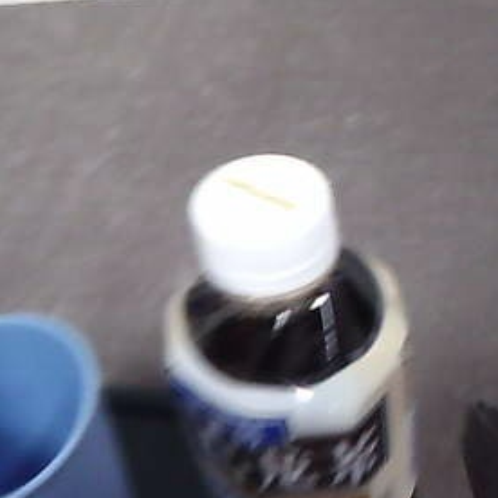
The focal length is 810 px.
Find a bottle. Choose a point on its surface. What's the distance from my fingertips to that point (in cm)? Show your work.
Where the fingertips would meet: at (190, 432), depth ≈ 12.3 cm
Bottle: at (287, 334), depth ≈ 18.1 cm
Forward = object depth − fingertip depth = 18.1 − 12.3 = 5.8 cm
Right of the fingertips ≈ 2.2 cm
Down from the fingertips ≈ -0.8 cm
Total distance = √(forward² + right² + down²) = √(5.8² + 2.2² + (-0.8)²) = 6.3 cm
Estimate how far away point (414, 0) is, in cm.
61.8
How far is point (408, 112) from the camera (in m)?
0.522
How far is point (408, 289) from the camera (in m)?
0.417
